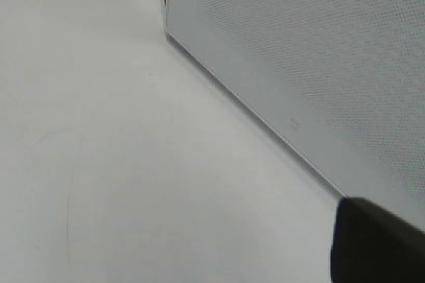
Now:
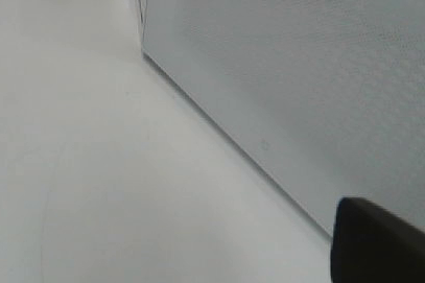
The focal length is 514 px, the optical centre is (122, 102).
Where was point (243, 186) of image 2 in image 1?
[271, 169]
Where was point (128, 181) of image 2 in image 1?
[154, 164]
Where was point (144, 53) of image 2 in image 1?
[167, 34]
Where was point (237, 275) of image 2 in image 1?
[266, 258]
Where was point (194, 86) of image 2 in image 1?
[220, 67]
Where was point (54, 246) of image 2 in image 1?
[81, 229]
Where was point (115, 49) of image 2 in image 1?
[138, 32]
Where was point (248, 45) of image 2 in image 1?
[276, 24]
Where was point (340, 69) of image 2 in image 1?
[376, 46]
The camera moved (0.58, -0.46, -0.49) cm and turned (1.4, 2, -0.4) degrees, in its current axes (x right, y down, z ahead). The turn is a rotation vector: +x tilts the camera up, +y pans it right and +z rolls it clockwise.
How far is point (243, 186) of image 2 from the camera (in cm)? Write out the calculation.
In image 1: (271, 169)
Lens distortion: small
With the camera's turn undone = (271, 169) rotated by (-1.4, -2, 0.4) degrees = (252, 182)
Disparity in x = 252 - 243 = 9 px, too small to triangulate
Depth ≈ 43.7 cm
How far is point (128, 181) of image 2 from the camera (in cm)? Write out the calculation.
In image 1: (154, 164)
Lens distortion: small
With the camera's turn undone = (154, 164) rotated by (-1.4, -2, 0.4) degrees = (136, 177)
Disparity in x = 136 - 128 = 8 px, too small to triangulate
Depth ≈ 43.6 cm
